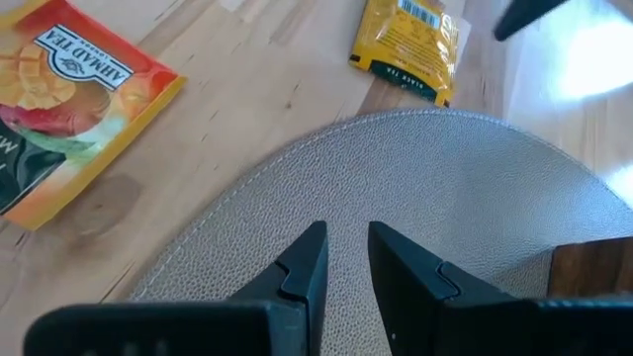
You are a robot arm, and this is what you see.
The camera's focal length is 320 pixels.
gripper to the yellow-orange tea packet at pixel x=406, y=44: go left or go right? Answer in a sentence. With respect to the fingers, the yellow-orange tea packet at pixel x=406, y=44 is located on the right.
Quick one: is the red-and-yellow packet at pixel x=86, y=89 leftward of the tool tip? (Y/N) Y.
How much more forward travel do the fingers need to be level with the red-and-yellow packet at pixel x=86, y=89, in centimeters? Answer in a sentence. In the pointing direction, the distance still to close between the jaws and the red-and-yellow packet at pixel x=86, y=89 is 2.6 centimeters.
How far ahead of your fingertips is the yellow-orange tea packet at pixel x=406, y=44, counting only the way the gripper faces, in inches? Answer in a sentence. The fingertips would draw even with the yellow-orange tea packet at pixel x=406, y=44 after a forward move of 4.1 inches.
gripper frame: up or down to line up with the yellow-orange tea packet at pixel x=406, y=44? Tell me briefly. Move up.
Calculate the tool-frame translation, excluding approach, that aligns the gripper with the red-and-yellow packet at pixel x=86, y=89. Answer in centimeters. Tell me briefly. You'd move 9.8 centimeters left and 4.5 centimeters up.
